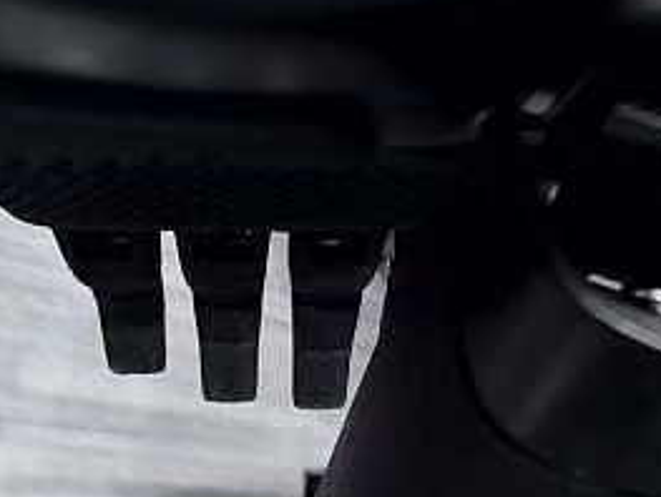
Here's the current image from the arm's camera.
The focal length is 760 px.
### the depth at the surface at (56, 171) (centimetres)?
About 7.0 cm.

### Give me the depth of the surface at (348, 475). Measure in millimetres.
About 67 mm.

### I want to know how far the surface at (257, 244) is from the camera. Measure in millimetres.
About 151 mm.

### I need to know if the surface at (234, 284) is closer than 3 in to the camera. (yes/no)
No.

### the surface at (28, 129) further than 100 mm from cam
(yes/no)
No.

